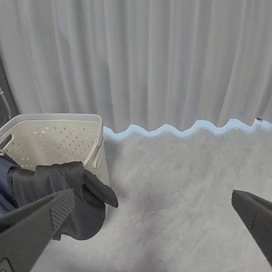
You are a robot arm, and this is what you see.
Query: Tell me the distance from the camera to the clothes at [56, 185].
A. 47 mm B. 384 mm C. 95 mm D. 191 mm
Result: B.
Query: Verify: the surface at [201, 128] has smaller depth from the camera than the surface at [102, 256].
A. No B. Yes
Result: A.
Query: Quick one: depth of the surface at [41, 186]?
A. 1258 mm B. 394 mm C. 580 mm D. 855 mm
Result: B.
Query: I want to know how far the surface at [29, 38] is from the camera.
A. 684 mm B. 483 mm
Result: A.
